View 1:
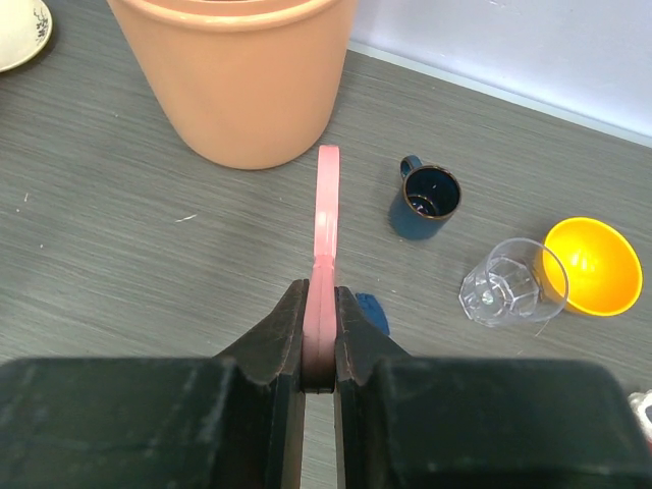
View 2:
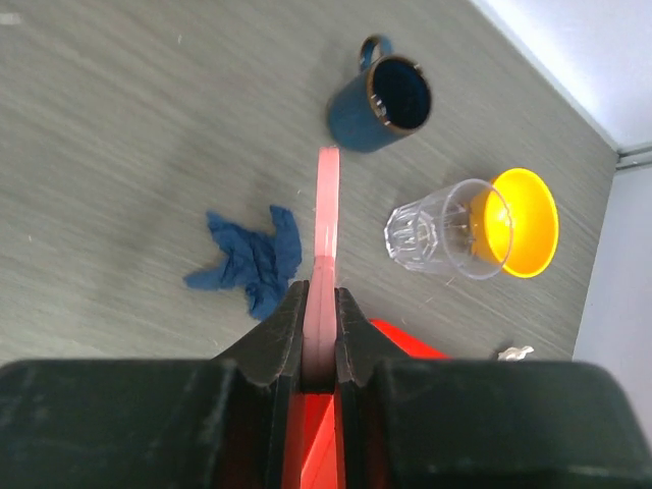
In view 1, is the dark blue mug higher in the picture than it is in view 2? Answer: no
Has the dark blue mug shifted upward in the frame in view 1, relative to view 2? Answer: no
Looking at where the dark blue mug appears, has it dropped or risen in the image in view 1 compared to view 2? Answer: dropped
